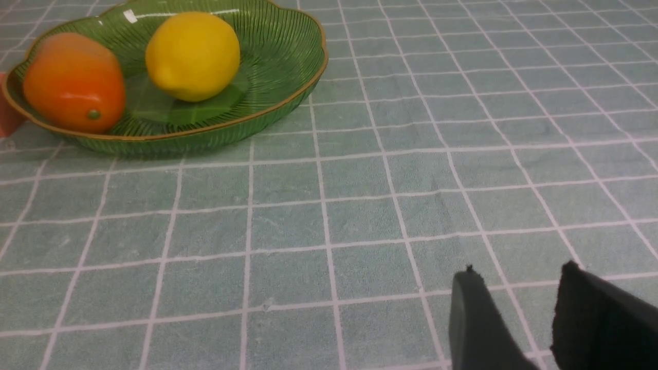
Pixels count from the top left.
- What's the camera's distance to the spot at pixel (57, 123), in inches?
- 13 inches
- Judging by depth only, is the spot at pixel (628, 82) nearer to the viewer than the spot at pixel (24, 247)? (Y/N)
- N
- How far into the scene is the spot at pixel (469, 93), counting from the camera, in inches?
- 16 inches
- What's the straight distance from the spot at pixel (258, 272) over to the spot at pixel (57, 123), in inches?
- 7 inches
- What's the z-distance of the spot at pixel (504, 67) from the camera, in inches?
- 18 inches
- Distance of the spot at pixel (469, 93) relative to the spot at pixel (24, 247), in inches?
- 14 inches
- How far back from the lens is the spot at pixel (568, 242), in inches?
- 11 inches
